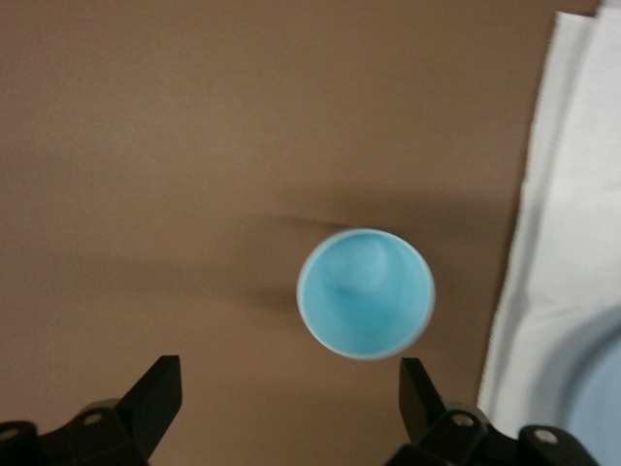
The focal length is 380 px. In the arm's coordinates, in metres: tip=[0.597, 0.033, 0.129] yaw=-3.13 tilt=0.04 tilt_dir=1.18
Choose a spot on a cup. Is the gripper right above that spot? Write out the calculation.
Cup: pixel (365, 283)
Spot straight below the gripper: (303, 295)
Offset right in the picture ≈ 0.048 m
Offset up in the picture ≈ 0.008 m
Picture right, in the arm's axes = (cos(yaw), sin(yaw)) = (cos(-3.13), sin(-3.13)) = (-1.000, -0.012)
Picture up, in the arm's axes = (-sin(yaw), cos(yaw)) = (0.012, -1.000)
Move = offset right × picture right + offset up × picture up = 0.048 × (-1.000, -0.012) + 0.008 × (0.012, -1.000) = (-0.048, -0.009) m
Goal = tip + move = (0.597, 0.033) + (-0.048, -0.009) = (0.549, 0.024) m
Distance to move = √((-0.048)² + (-0.009)²) = 0.049 m
Lined up (within 0.02 m)? 0.049 ≥ 0.02, so no
